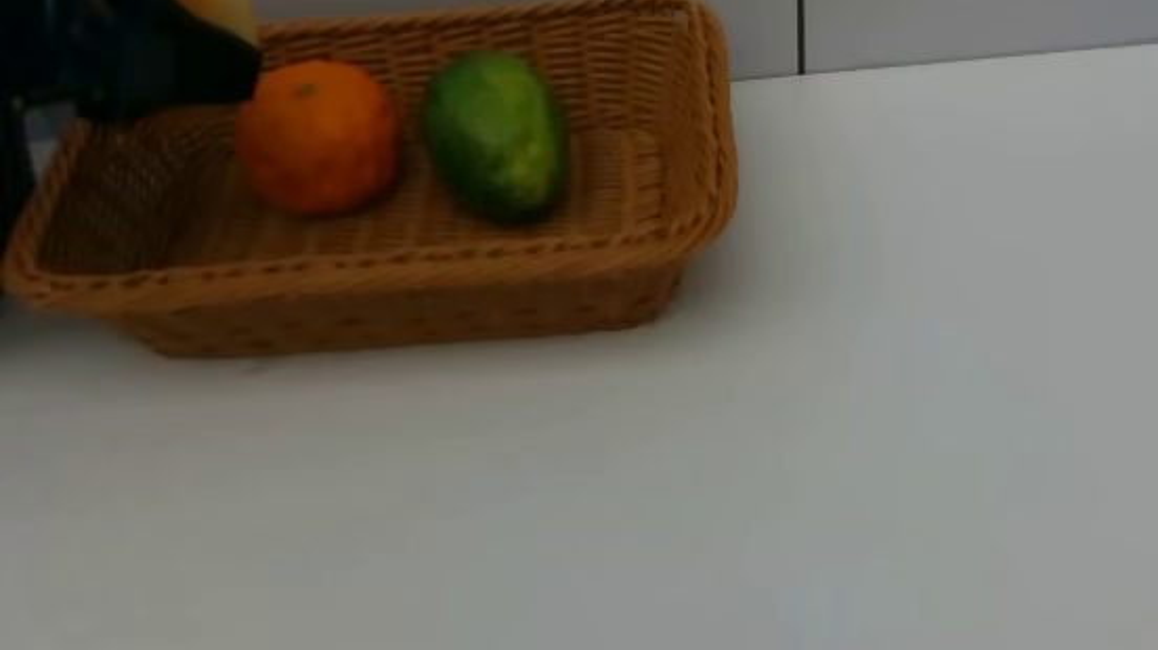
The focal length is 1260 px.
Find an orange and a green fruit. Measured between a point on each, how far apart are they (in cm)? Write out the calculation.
Orange: pixel (319, 135), depth ~ 56.9 cm
Green fruit: pixel (496, 131), depth ~ 55.6 cm
Offset in the image plane ~ 8.0 cm
Depth offset = 56.9 - 55.6 = 1.3 cm
Total distance = sqrt(offset in the image plane**2 + depth offset**2) = sqrt(8.0**2 + 1.3**2) = 8.1 cm
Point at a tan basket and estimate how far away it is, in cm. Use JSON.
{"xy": [147, 235], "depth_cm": 58.7}
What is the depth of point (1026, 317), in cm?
52.4
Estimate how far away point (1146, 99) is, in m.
0.621
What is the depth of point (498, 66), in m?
0.574
